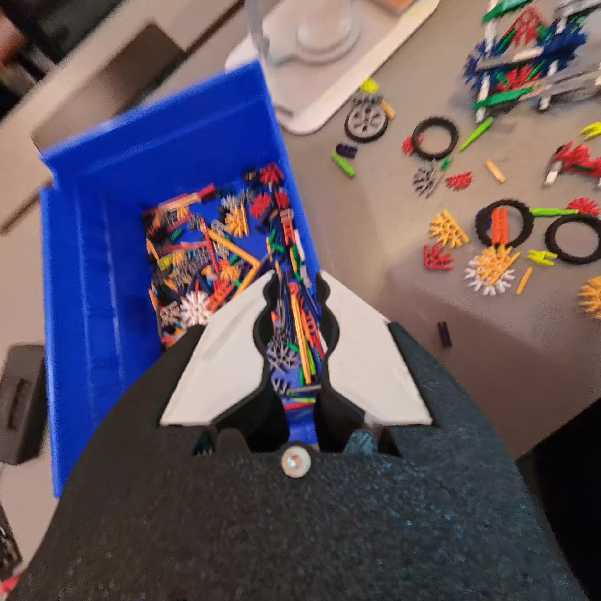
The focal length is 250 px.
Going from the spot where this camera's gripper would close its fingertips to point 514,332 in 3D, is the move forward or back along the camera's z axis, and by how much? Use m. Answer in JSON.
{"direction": "forward", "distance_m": 0.069}

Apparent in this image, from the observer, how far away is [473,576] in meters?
0.038

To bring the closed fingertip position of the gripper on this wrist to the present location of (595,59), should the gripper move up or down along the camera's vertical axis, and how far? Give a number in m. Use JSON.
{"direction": "up", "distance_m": 0.213}

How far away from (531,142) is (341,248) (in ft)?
0.663

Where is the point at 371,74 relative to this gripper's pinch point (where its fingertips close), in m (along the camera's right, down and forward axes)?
(0.079, -0.237, 0.131)

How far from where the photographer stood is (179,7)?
1.187 feet

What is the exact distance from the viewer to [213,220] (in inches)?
11.53

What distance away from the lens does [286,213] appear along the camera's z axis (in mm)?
263

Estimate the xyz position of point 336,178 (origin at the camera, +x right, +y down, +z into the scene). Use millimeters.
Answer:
(39, -133, 275)

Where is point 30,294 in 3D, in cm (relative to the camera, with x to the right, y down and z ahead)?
(-35.9, -0.8, 33.6)

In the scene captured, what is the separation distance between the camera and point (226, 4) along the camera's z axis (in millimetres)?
344

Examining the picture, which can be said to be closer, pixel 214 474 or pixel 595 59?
pixel 214 474

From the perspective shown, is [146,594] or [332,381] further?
[332,381]

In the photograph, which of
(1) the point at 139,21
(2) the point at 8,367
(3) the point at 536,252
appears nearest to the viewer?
(3) the point at 536,252

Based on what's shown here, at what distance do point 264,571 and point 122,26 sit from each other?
62.6 cm

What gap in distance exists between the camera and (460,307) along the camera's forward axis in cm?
23.2

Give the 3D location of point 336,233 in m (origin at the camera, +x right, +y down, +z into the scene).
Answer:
(0.037, -0.071, 0.266)

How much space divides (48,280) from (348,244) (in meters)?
0.260

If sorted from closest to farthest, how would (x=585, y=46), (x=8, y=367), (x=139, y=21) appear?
1. (x=585, y=46)
2. (x=8, y=367)
3. (x=139, y=21)

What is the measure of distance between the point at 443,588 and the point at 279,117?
0.369 m

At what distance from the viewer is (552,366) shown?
0.212 metres

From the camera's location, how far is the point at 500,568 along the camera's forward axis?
0.039m

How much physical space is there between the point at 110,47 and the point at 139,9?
0.233 feet

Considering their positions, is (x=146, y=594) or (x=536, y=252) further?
(x=536, y=252)

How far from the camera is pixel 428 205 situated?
0.824ft

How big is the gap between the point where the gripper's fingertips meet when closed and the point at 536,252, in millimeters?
220

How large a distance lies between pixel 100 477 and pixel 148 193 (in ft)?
1.013
